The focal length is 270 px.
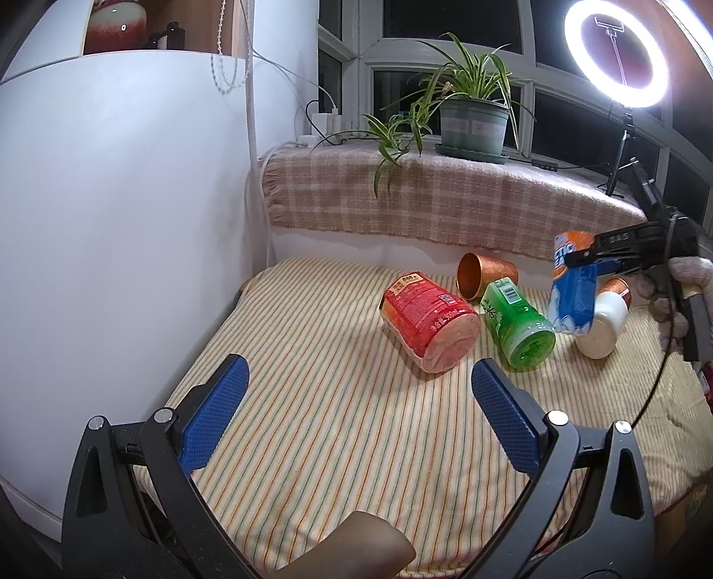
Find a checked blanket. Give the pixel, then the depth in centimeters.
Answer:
[446, 201], 40.0 centimeters

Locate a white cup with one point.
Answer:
(602, 325)

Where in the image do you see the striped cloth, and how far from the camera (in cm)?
(312, 401), 26.2 cm

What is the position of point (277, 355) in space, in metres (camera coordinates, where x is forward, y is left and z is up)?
(0.316, 0.097, -0.089)

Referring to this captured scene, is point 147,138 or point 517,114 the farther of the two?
point 517,114

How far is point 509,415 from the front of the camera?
0.07 m

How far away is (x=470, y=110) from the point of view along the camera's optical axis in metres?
0.39

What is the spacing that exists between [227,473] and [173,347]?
0.22 m

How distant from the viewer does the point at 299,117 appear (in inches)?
21.83

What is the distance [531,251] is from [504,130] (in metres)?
0.24

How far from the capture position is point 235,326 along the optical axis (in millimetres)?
360

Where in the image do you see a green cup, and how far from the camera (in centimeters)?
(517,321), 27.7 centimeters

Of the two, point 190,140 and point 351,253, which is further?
point 351,253

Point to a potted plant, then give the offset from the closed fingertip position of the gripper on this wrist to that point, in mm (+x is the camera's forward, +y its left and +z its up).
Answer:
[473,120], offset (271, -209, 325)

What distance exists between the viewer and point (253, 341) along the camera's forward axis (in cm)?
33.5

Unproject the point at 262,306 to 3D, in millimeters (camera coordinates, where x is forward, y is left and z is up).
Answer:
(399, 144, -36)

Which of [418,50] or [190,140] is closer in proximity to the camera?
[190,140]

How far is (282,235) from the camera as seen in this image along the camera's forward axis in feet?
1.68

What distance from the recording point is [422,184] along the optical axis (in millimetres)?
398

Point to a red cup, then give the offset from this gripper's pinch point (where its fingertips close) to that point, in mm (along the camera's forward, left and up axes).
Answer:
[428,321], offset (131, -70, -3)

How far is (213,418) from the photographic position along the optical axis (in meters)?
0.07

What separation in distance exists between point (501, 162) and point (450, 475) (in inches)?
19.56

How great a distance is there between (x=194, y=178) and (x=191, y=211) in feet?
0.16
